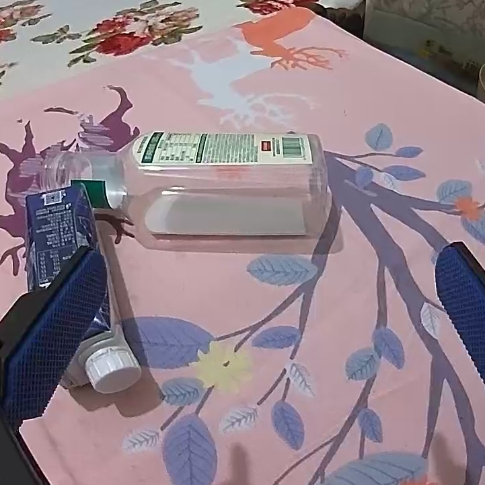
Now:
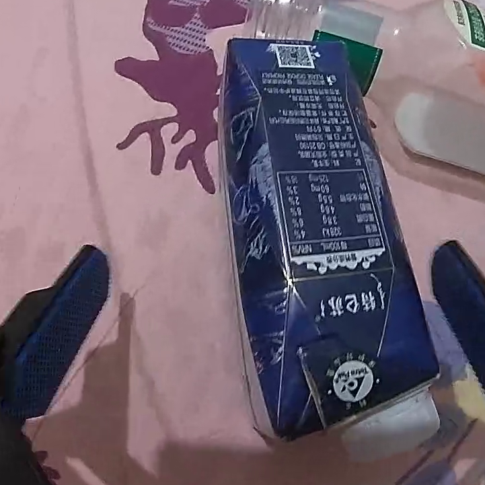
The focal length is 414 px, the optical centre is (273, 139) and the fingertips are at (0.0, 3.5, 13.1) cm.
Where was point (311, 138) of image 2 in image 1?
[53, 236]
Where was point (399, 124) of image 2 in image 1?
[146, 218]
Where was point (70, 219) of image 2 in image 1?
out of view
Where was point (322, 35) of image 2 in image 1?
[73, 182]
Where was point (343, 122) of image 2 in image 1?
[70, 225]
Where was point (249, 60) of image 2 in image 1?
[32, 205]
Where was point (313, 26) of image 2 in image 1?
[73, 177]
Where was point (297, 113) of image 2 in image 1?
[49, 225]
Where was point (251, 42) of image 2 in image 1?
[34, 197]
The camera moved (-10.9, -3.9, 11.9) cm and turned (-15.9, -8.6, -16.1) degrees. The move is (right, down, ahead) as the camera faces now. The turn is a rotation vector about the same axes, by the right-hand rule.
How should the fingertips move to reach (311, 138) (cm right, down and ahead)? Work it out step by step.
Same point in image 1: (53, 236)
Lens distortion: too large to triangulate
Estimated depth ~ 11.5 cm
Right of the camera = (x - centre x) * depth / focal length = (311 - 273) * 11.5 / 414 = 1.1 cm
Down from the camera = (y - centre y) * depth / focal length = (138 - 139) * 11.5 / 414 = 0.0 cm
Offset = (right, down, depth) - fingertips = (1.1, 0.0, 11.5) - (0.0, 3.5, 13.1) = (1.1, -3.5, -1.6) cm
Would closing now pinch that exact spot? no
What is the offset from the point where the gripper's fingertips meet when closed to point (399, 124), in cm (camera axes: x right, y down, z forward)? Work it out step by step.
Same point in image 1: (146, 218)
Lens distortion: too large to triangulate
Estimated depth ~ 17.0 cm
Right of the camera = (x - centre x) * depth / focal length = (399 - 273) * 17.0 / 414 = 5.2 cm
Down from the camera = (y - centre y) * depth / focal length = (124 - 139) * 17.0 / 414 = -0.6 cm
Offset = (right, down, depth) - fingertips = (5.2, -0.6, 17.0) - (0.0, 3.5, 13.1) = (5.2, -4.1, 3.9) cm
Would closing now pinch that exact spot? no
